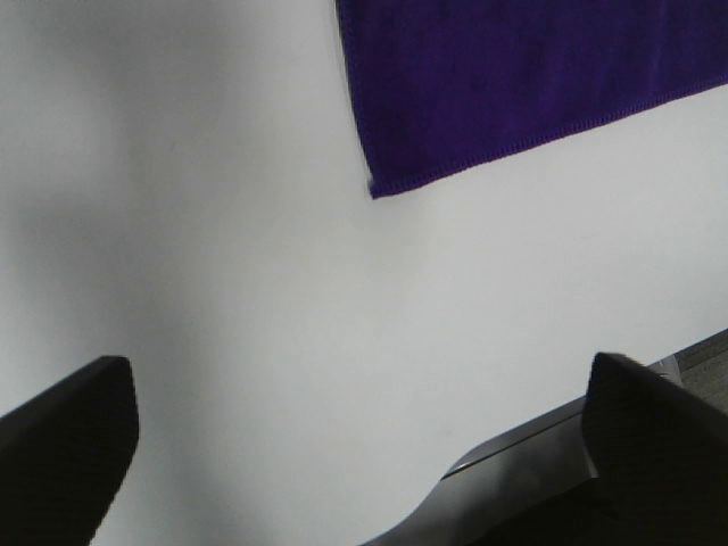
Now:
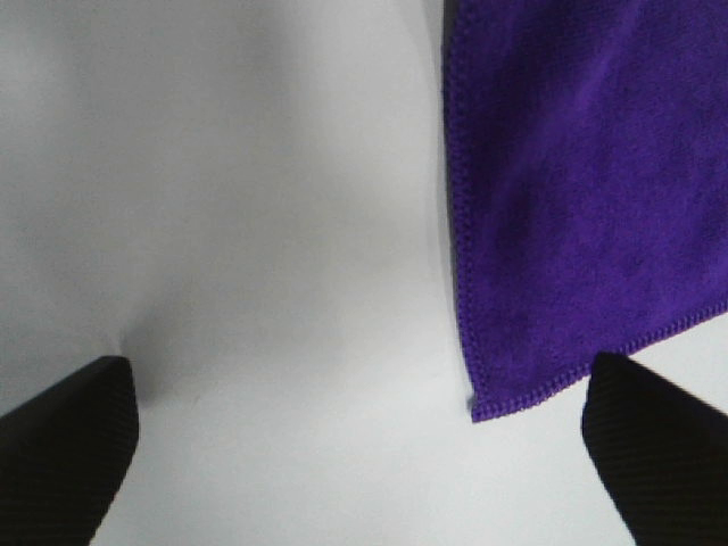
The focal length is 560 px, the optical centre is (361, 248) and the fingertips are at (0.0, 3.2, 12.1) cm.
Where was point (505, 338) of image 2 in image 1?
[390, 131]
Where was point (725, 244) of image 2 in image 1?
[549, 78]
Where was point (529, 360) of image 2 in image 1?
[409, 151]
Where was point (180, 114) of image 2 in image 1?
out of view
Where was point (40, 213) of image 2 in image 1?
out of view
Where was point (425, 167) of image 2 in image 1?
out of view
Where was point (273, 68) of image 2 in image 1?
out of view
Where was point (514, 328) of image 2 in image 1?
[396, 125]
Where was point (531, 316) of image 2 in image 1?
[407, 118]
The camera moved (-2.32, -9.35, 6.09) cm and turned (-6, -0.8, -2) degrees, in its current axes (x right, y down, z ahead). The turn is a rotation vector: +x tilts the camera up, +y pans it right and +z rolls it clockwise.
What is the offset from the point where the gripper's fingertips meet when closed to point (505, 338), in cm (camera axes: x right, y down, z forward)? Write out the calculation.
Match in image 1: (390, 131)
Lens distortion: small
Without the rotation = (390, 131) rotated by (6, 0.8, 2) degrees = (404, 69)
Shift in y = 69 − 338 = -269 px
Pixels from centre = 69 − 248 = -179 px
Depth = (focal length × move down − pixels from centre × move ahead) ÷ shift = (560 × (-9.35) − (-179) × 6.09) ÷ (-269) = (-5236 − (-1090.11)) ÷ (-269) = -4145.89 ÷ (-269) = 15.4 cm
Right of the camera = (x − centre x) × depth ÷ focal length = (505 − 361) × 15.4 ÷ 560 = 4.0 cm
Down from the camera = (y − centre y) × depth ÷ focal length = (338 − 248) × 15.4 ÷ 560 = 2.5 cm
Offset = (right, down, depth) − fingertips = (4.0, 2.5, 15.4) − (0.0, 3.2, 12.1) = (4.0, -0.7, 3.3) cm
Is that point where the fingertips would close? no
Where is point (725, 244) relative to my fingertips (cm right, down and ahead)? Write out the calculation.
Match in image 1: (549, 78)
Lens distortion: small
Without the rotation = (549, 78) rotated by (6, 0.8, 2) degrees = (572, 18)
Shift in y = 18 − 244 = -226 px
Pixels from centre = 18 − 248 = -230 px
Depth = (focal length × move down − pixels from centre × move ahead) ÷ shift = (560 × (-9.35) − (-230) × 6.09) ÷ (-226) = (-5236 − (-1400.7)) ÷ (-226) = -3835.3 ÷ (-226) = 17.0 cm
Right of the camera ≈ 10.9 cm
Down from the camera ≈ -0.1 cm
Offset = (right, down, depth) − fingertips = (10.9, -0.1, 17.0) − (0.0, 3.2, 12.1) = (10.9, -3.3, 4.9) cm
Is that point where the fingertips would close? no
